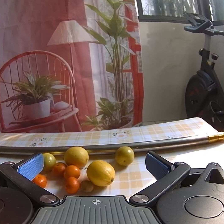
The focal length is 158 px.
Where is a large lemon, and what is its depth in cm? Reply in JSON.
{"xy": [100, 173], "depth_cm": 29.7}
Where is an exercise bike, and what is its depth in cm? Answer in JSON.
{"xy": [213, 95], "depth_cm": 85.4}
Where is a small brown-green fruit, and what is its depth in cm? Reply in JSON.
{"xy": [86, 186], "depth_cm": 29.9}
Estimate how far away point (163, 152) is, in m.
0.383
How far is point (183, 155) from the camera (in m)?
0.354
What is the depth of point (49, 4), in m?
0.597
